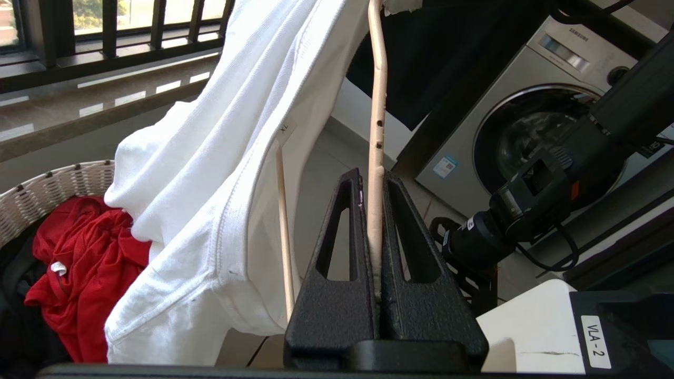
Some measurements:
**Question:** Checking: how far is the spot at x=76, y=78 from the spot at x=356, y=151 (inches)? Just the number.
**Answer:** 40.6

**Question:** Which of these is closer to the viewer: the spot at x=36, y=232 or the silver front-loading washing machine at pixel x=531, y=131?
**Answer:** spot at x=36, y=232

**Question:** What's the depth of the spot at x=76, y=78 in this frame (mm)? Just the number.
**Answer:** 717

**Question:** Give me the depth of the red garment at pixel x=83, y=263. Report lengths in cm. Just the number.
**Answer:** 45.5

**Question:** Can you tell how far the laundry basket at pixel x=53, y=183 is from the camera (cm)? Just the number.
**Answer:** 53.2

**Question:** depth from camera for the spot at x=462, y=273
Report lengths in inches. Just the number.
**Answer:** 23.1

